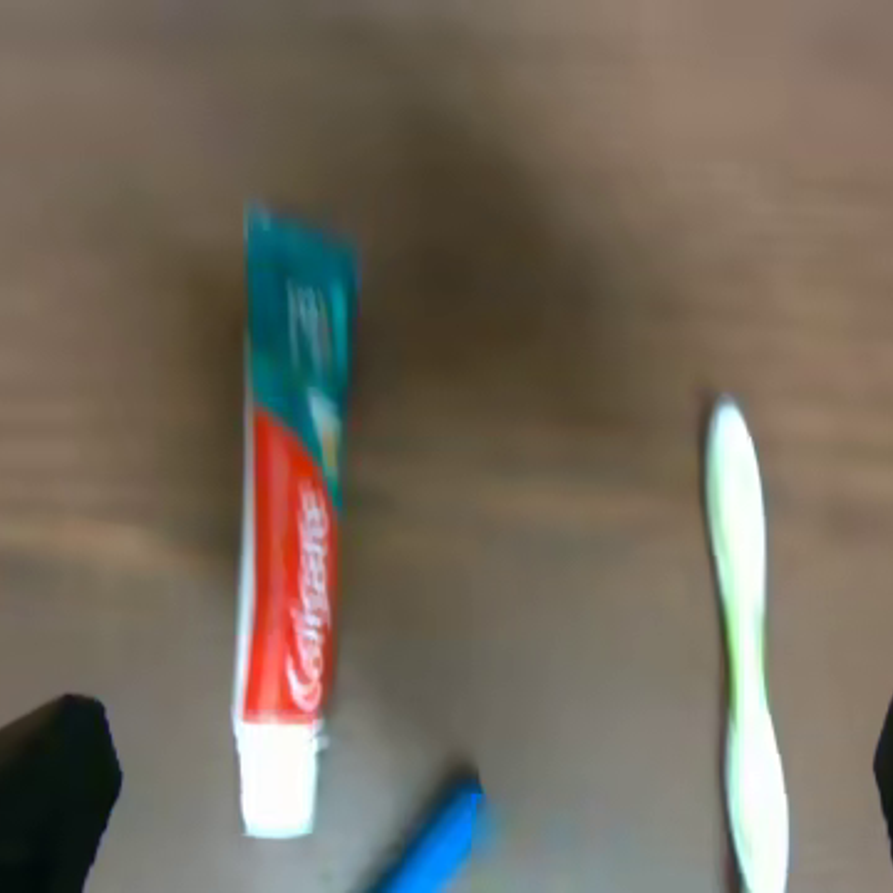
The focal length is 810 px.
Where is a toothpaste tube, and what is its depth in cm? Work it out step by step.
Pixel: (298, 259)
Opposite edges: (286, 837), (302, 227)
Span in the image = √((302 - 286)² + (837 - 227)²) = 610 px
Real span ≈ 14.8 cm
Distance = focal length × real span / span in the image = 810 × 14.8 / 610 = 19.7 cm
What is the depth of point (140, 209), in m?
0.220
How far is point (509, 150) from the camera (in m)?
0.230
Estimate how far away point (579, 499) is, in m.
0.217
